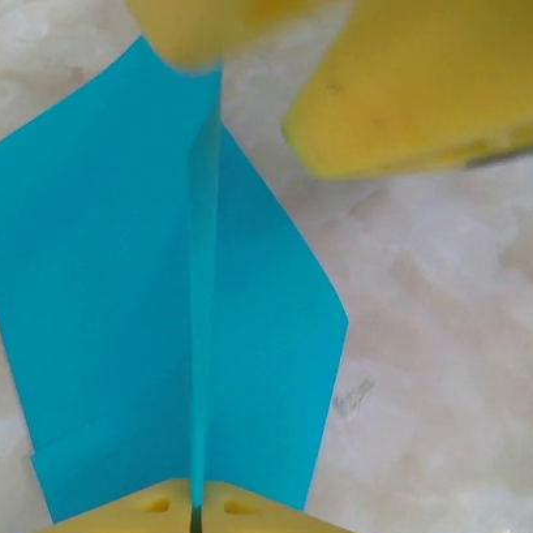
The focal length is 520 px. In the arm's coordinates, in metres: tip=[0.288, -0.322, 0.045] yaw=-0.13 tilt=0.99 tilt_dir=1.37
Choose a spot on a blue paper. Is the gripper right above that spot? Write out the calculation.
Blue paper: at (80, 202)
Where the gripper would land: (184, 530)
Offset right in the image: about -0.036 m
Offset up in the image: about 0.095 m
Image right, in the arm's axes = (cos(yaw), sin(yaw)) = (cos(-0.13), sin(-0.13)) = (0.992, -0.130)
Image up, in the arm's axes = (-sin(yaw), cos(yaw)) = (0.130, 0.992)
Move = offset right * image right + offset up * image up = -0.036 * (0.992, -0.130) + 0.095 * (0.130, 0.992) = (-0.023, 0.099) m
New position = tip + move = (0.288, -0.322) + (-0.023, 0.099) = (0.265, -0.223) m
Distance to move = sqrt((-0.023)^2 + 0.099^2) = 0.102 m
Lined up (within 0.02 m)? 0.102 >= 0.02, so no
